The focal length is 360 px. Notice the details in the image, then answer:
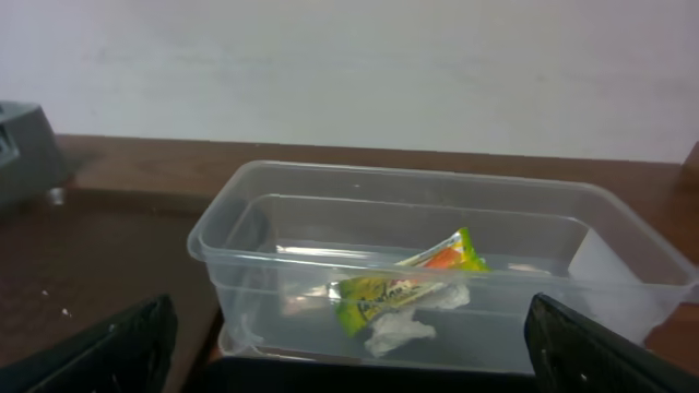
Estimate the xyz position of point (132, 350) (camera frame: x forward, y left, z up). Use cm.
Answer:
(7.8, 4.7, -3.4)

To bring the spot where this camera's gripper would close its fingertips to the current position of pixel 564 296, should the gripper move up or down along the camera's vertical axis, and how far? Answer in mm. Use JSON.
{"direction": "down", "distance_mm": 25}

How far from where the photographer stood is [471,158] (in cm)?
59.5

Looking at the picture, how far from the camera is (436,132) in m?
0.596

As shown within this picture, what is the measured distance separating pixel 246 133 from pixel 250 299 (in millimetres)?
430

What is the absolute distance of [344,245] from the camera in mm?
369

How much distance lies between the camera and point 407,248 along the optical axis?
36.5 cm

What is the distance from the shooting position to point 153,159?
557mm

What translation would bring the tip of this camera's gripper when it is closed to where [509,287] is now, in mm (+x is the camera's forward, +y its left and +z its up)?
(115, -97, -20)

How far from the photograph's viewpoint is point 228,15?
0.519 meters

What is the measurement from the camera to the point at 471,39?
51.7 cm

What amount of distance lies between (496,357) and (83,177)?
0.568m

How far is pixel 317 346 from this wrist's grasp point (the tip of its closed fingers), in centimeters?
19.0

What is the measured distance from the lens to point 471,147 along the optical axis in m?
0.607

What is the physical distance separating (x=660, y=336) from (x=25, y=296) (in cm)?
55.2

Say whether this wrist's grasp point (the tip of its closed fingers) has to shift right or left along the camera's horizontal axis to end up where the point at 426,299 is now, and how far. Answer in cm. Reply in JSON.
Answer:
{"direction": "right", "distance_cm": 5.1}

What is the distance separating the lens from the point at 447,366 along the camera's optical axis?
25.6 centimetres

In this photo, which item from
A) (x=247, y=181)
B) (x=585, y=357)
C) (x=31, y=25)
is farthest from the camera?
(x=31, y=25)

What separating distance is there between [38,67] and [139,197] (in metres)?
0.340

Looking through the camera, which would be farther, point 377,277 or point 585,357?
point 377,277

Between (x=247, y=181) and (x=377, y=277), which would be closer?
(x=377, y=277)

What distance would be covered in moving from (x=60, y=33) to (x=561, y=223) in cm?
73.8

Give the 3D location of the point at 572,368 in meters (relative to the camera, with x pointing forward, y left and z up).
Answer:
(0.077, -0.050, -0.038)

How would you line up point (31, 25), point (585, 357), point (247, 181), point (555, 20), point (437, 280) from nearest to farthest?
point (585, 357)
point (437, 280)
point (247, 181)
point (555, 20)
point (31, 25)

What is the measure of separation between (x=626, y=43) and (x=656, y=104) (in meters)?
0.120

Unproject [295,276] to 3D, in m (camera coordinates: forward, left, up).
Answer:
(0.222, 0.032, -0.051)

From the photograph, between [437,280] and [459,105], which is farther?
[459,105]
